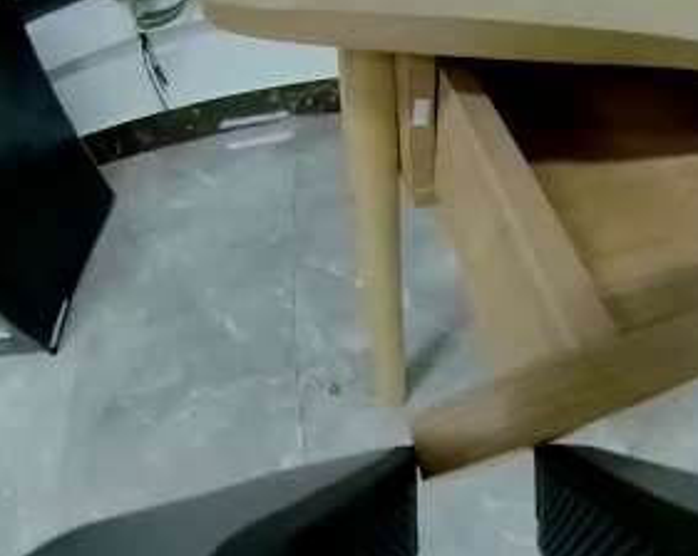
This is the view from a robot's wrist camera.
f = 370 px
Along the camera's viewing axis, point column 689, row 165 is 189 millimetres out.
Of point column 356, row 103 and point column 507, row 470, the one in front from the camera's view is point column 356, row 103.
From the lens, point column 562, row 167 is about 208 millimetres away.
